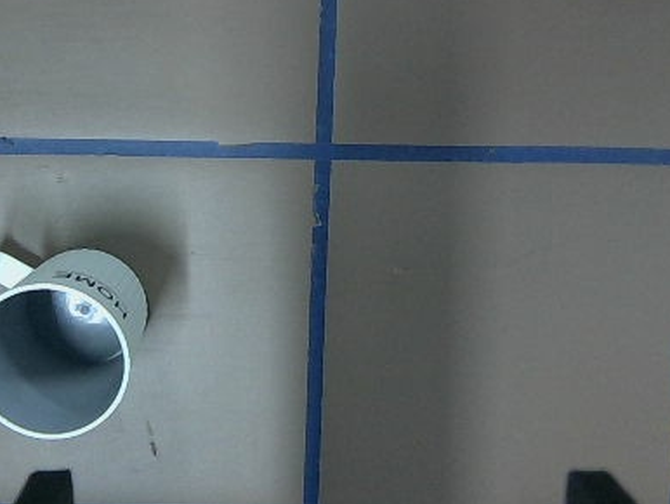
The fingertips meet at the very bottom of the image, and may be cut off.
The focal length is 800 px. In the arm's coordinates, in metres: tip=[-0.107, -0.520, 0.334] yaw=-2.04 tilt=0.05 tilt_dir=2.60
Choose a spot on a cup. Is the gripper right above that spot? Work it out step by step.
Cup: pixel (56, 327)
Spot straight below the gripper: (273, 209)
Error right in the picture: about -0.136 m
Error up in the picture: about -0.074 m
Picture right, in the arm's axes = (cos(yaw), sin(yaw)) = (cos(-2.04), sin(-2.04)) = (-0.452, -0.892)
Picture up, in the arm's axes = (-sin(yaw), cos(yaw)) = (0.892, -0.452)
Move = error right * picture right + error up * picture up = -0.136 * (-0.452, -0.892) + (-0.074) * (0.892, -0.452) = (-0.005, 0.155) m
Target = tip + move = (-0.107, -0.520) + (-0.005, 0.155) = (-0.112, -0.365) m
Length of the move = sqrt((-0.005)^2 + 0.155^2) = 0.155 m
Lined up (within 0.02 m)? 0.155 >= 0.02, so no
